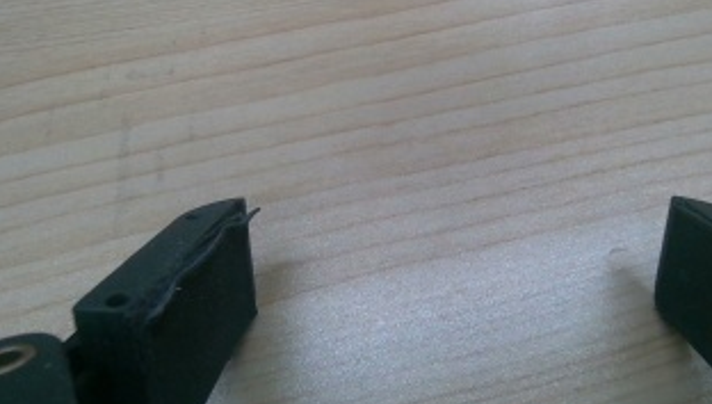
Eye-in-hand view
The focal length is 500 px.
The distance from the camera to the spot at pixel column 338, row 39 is 5.4 inches.
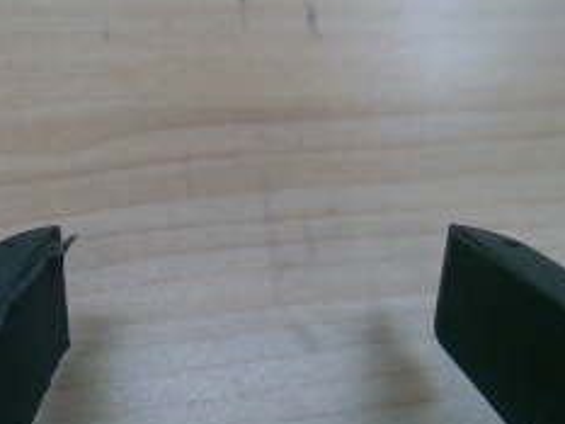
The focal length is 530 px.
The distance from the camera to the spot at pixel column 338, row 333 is 4.6 inches.
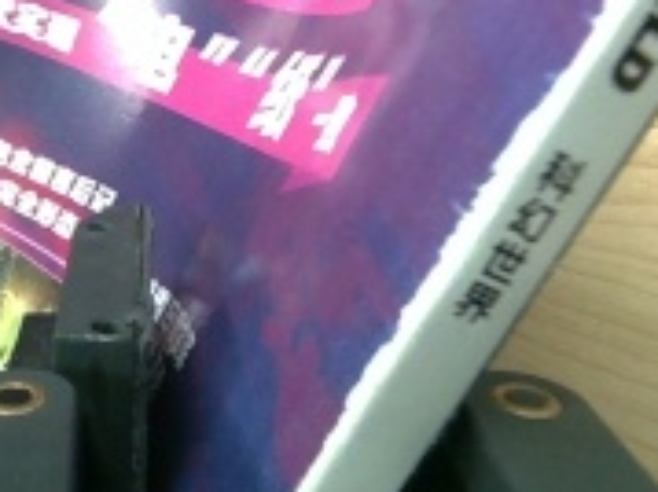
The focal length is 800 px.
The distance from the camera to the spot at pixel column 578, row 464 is 2.7 inches.
